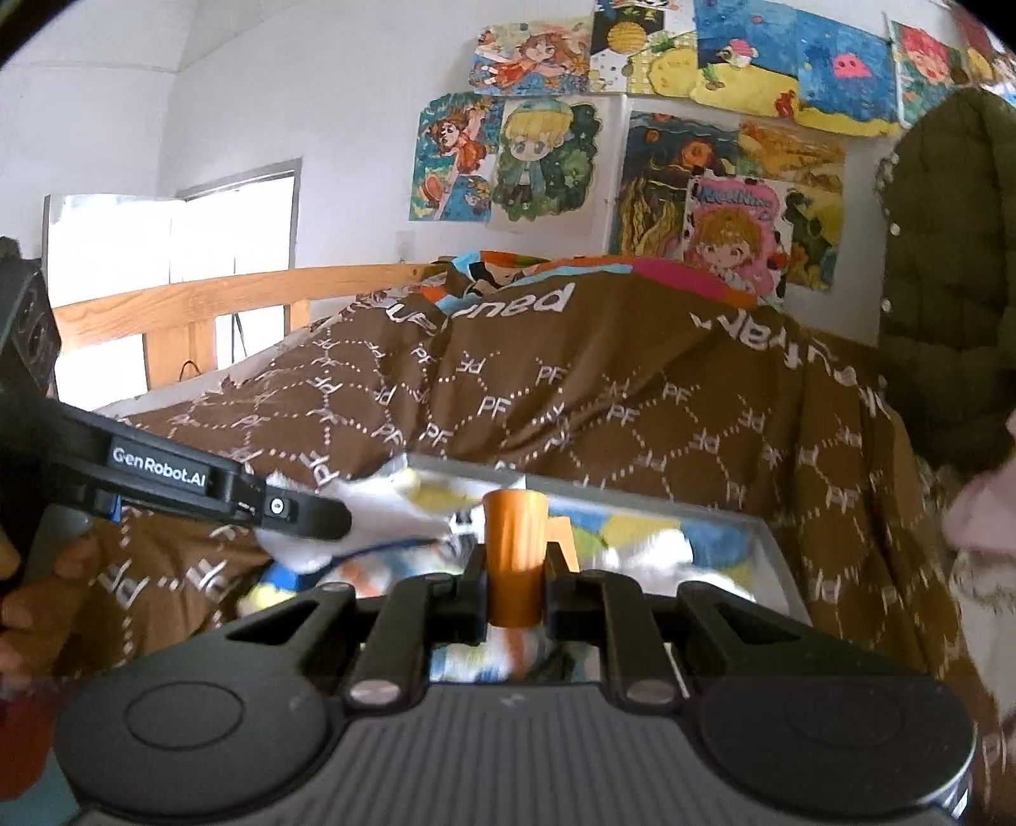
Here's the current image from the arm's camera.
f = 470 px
the orange cup at 516,514 length estimate (metres) = 0.036
the orange cup at 516,514 width (metres) = 0.015
